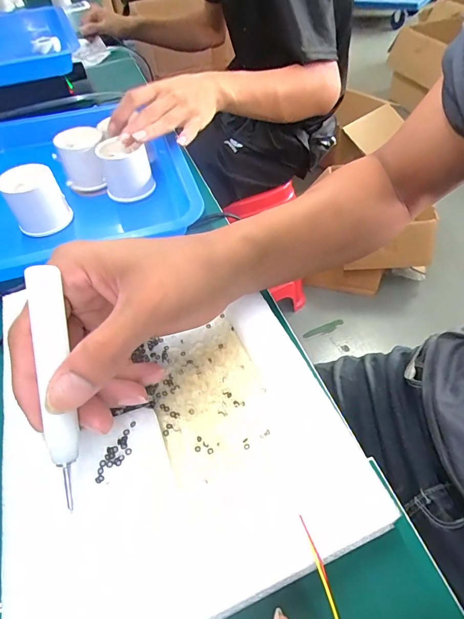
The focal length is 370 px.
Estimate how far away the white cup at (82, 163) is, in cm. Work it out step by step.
Edges: (79, 126), (79, 192)
Actual size parallel to the image plane ≈ 7.4 cm
Apparent size = 192 - 126 = 66 px
Depth = focal length × actual size / apparent size = 370 × 7.4 / 66 = 41.5 cm
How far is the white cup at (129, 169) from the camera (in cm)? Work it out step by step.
Edges: (115, 137), (135, 202)
Actual size parallel to the image plane ≈ 7.4 cm
Apparent size = √((135 - 115)² + (202 - 137)²) = 68 px
Depth = focal length × actual size / apparent size = 370 × 7.4 / 68 = 40.3 cm
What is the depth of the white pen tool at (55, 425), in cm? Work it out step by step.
Edges: (41, 264), (72, 510)
Actual size parallel to the image plane ≈ 12.0 cm
Apparent size = √((72 - 41)² + (510 - 264)²) = 248 px
Depth = focal length × actual size / apparent size = 370 × 12.0 / 248 = 17.9 cm
